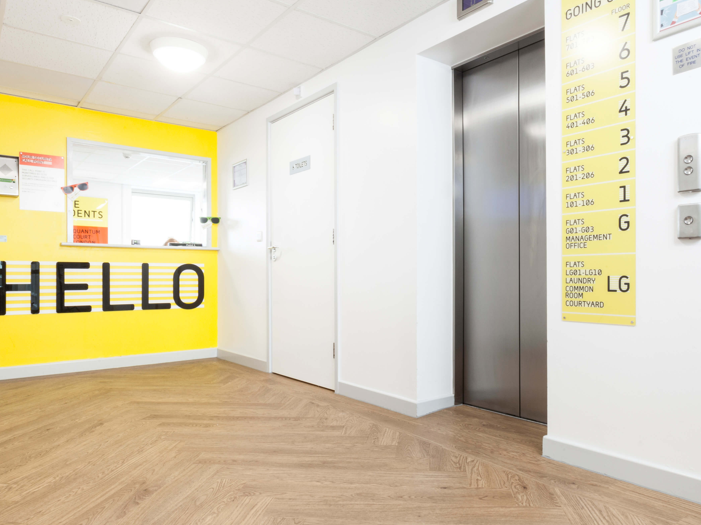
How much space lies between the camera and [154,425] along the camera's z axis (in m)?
3.21

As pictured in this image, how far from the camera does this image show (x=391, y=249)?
3440mm

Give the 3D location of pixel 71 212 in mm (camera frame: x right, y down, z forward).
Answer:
(-2556, -476, 5017)

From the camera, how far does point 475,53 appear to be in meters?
3.19

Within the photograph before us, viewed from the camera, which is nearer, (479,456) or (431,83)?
(479,456)

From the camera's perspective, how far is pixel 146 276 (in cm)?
538

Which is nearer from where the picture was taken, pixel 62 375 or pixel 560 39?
pixel 560 39

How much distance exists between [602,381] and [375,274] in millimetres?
1651

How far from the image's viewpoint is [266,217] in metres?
4.85

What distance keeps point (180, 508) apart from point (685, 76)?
2.56 meters

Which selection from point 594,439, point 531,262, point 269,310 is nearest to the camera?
point 594,439

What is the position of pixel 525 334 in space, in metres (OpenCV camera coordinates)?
(1.03, 0.42, 3.10)

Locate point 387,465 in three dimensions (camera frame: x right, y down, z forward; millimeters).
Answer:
(173, 917, 2480)

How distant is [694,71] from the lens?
6.30 ft

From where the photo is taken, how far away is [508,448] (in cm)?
264

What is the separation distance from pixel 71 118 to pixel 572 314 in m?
4.76

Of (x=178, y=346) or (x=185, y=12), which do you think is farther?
(x=178, y=346)

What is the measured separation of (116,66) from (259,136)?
136 centimetres

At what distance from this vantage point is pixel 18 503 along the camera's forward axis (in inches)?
86.0

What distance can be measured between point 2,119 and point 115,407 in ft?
9.37

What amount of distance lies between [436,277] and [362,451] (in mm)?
1181

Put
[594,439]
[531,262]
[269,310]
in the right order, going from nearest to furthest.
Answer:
[594,439] < [531,262] < [269,310]

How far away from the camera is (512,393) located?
3.18m
